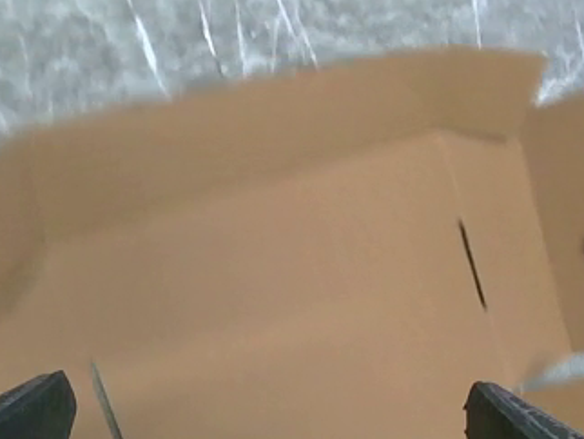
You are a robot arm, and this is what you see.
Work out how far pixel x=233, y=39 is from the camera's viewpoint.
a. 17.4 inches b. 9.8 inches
a. 17.4 inches
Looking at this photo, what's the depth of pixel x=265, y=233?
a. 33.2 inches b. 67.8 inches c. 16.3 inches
c. 16.3 inches
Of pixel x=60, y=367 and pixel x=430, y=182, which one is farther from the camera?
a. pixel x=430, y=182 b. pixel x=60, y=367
a. pixel x=430, y=182
